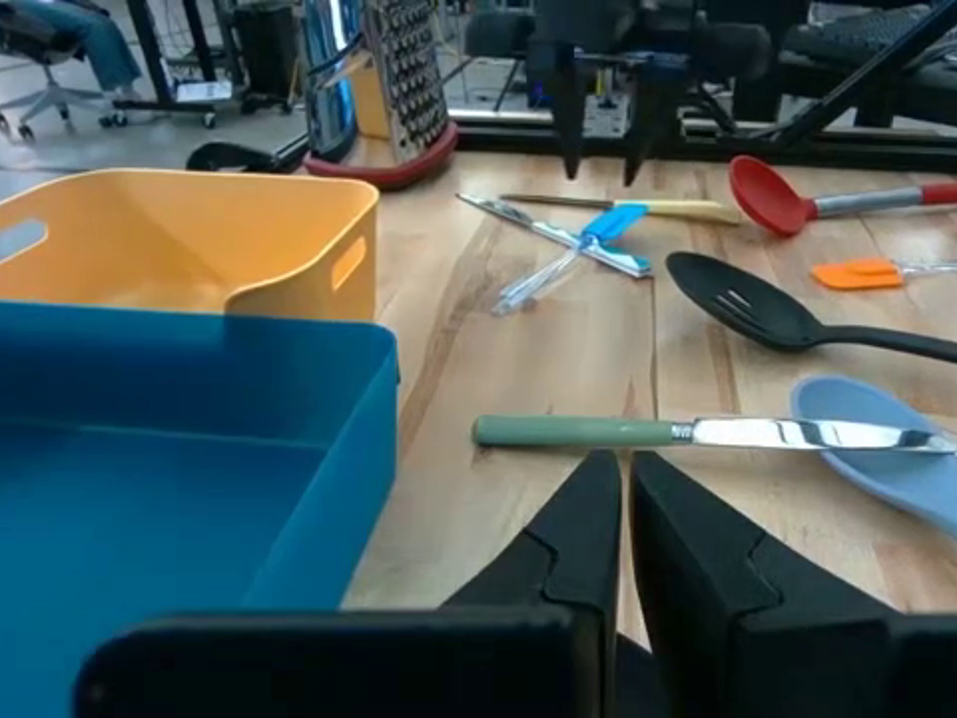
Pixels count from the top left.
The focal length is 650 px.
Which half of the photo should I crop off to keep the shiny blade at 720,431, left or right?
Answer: Left.
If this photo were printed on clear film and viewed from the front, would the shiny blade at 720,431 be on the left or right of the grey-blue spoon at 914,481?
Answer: Left.
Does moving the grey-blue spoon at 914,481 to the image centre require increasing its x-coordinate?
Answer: No.
